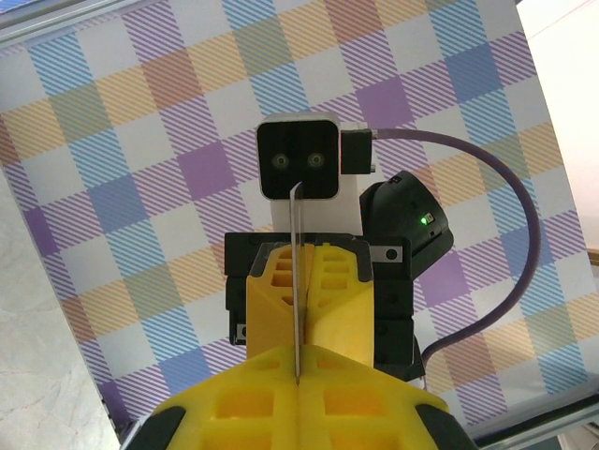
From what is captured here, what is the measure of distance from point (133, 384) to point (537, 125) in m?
0.91

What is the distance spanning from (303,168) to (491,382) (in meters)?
0.76

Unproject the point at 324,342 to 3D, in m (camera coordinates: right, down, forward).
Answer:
(0.010, 0.038, 0.119)

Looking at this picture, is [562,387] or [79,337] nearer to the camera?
[79,337]

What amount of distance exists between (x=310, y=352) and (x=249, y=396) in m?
0.02

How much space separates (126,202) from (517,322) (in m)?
0.79

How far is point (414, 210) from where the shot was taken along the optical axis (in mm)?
259

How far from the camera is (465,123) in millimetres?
687

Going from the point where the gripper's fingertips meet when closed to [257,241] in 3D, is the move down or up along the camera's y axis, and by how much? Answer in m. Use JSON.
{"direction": "up", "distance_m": 0.027}

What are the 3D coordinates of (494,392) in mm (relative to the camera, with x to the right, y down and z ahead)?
(408, 337, 740)

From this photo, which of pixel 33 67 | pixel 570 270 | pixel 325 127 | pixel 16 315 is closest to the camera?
pixel 325 127

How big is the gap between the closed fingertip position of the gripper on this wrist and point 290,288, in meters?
0.05

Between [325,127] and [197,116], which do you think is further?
[197,116]

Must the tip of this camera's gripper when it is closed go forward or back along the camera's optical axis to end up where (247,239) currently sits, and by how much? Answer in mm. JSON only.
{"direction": "forward", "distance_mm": 104}

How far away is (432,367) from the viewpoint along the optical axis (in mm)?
731

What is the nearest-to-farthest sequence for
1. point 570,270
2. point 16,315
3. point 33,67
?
point 16,315 → point 33,67 → point 570,270

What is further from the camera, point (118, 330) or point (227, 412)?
point (118, 330)

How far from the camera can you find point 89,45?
2.146ft

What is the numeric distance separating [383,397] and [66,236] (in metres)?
0.75

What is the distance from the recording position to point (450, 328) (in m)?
0.72

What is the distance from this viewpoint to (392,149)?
2.265 ft

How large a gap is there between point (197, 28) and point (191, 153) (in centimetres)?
22.5

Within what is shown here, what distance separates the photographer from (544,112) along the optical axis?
68.5 cm

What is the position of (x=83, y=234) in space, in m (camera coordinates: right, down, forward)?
(-0.391, 0.016, 0.677)

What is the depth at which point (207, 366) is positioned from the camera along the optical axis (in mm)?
707

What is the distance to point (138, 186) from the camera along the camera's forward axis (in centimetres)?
67.7

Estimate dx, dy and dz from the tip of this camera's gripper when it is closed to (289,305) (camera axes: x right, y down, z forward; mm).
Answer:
(-2, -7, 37)
